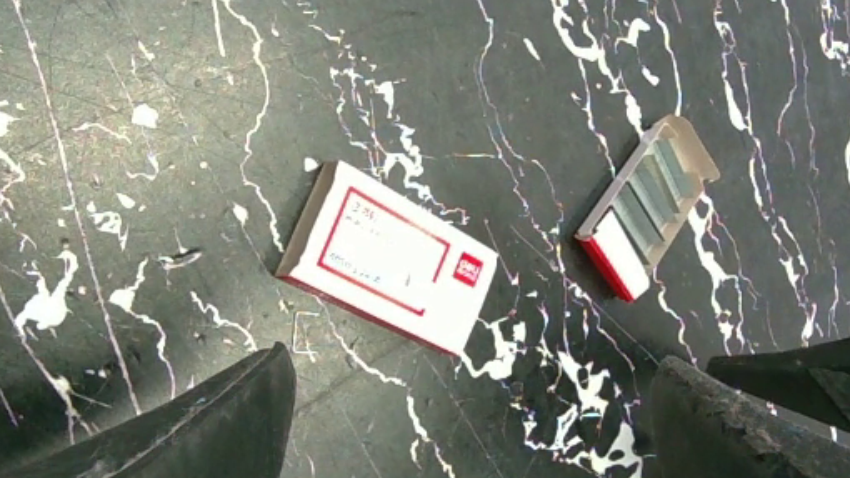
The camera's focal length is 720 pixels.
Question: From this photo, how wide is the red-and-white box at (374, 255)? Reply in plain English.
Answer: The red-and-white box at (374, 255) is roughly 0.040 meters across.

